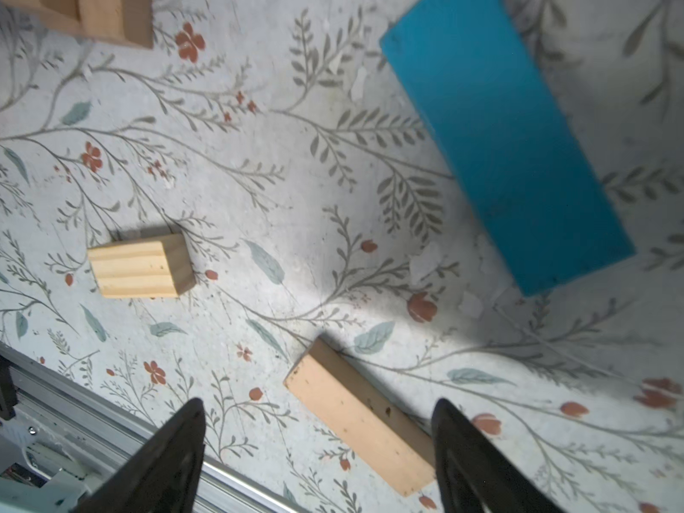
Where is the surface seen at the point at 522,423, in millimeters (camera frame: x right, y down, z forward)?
(74, 65, 127)

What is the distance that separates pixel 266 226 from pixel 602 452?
0.160 metres

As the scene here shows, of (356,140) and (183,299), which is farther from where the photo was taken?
(183,299)

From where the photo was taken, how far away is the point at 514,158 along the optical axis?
88 millimetres

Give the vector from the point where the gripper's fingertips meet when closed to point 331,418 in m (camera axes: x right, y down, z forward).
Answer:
(0.003, 0.023, 0.043)

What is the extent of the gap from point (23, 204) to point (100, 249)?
0.093 m

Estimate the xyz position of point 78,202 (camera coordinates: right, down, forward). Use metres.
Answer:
(-0.162, -0.031, 0.163)

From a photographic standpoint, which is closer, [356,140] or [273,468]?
[356,140]

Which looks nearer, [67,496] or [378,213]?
[378,213]

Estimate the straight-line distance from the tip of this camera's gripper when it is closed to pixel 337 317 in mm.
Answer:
48

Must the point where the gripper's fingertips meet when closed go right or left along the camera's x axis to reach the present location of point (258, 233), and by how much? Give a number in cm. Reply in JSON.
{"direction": "left", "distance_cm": 3.2}

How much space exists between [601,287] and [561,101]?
0.059 m

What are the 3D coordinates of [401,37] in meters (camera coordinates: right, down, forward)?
(0.017, -0.061, 0.086)

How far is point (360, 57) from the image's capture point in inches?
4.04

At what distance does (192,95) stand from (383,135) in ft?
0.288

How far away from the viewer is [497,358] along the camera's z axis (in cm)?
12.2

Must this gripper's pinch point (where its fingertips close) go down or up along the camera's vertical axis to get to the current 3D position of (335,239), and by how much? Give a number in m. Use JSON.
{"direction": "up", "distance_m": 0.055}

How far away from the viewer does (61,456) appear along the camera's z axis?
256 millimetres

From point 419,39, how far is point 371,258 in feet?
0.237

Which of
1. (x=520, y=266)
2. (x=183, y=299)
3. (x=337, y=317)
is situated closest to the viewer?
(x=520, y=266)

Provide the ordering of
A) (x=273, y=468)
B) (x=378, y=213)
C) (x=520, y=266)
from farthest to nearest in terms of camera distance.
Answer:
(x=273, y=468) > (x=378, y=213) > (x=520, y=266)

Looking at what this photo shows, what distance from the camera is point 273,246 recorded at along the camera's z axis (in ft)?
0.442

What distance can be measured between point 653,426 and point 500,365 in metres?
0.051

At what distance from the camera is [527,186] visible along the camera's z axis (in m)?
0.089

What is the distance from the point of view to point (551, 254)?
93mm

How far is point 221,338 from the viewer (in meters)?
0.162

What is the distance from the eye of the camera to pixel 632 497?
124 mm
